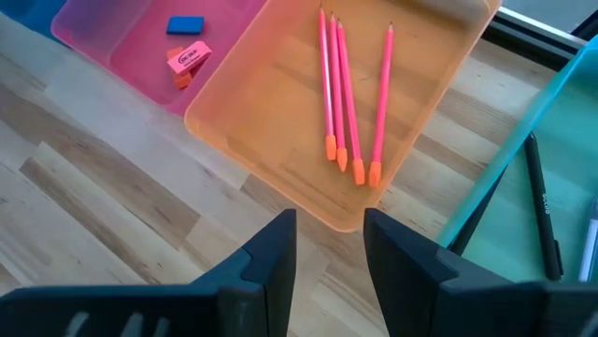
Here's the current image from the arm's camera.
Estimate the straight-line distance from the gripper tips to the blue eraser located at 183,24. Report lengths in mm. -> approximately 362 mm
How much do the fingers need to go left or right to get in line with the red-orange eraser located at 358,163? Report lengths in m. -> 0.042 m right
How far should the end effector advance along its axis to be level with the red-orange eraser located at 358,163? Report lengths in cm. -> approximately 18.8 cm
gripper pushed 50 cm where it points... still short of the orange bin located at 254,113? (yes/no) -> no
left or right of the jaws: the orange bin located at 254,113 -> left
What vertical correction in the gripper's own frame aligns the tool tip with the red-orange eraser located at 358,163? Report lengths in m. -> 0.044 m down
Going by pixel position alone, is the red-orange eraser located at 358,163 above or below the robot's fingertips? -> above
